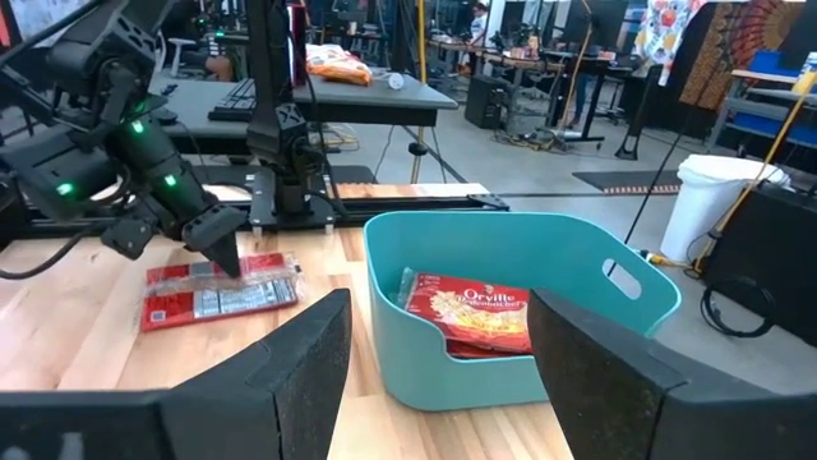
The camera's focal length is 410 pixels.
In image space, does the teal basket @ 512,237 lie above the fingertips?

yes

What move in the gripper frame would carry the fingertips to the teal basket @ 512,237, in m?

0.117 m right / 0.123 m down / 0.364 m forward

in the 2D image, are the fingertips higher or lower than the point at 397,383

higher

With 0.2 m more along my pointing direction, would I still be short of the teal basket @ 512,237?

yes

